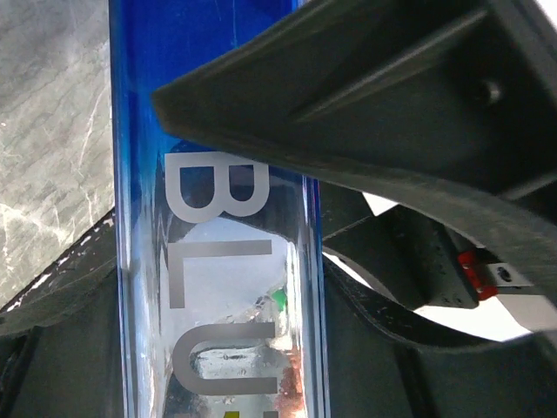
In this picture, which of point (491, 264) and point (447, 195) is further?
point (491, 264)

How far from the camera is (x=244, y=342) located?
3.94 inches

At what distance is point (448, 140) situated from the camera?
0.090 m

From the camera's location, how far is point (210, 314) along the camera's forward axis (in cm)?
10.0

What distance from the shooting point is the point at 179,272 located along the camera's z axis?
0.100m

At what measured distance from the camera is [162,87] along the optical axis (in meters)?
0.091

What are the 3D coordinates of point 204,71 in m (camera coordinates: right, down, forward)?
(-0.018, -0.034, 0.091)

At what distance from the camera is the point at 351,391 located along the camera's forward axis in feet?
0.294

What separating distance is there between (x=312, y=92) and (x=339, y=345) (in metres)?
0.064

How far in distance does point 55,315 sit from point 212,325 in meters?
0.039

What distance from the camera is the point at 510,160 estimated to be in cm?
8.9

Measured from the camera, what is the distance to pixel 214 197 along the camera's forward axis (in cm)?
10.2

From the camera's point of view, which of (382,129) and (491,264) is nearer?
(382,129)

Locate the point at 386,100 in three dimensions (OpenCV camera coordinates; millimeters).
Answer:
(25, -25, 91)

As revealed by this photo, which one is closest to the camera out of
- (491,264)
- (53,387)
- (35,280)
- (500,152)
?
(53,387)

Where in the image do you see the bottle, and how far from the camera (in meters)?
(217, 174), 0.103 meters

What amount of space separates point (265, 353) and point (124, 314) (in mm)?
42

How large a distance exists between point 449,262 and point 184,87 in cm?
12.3
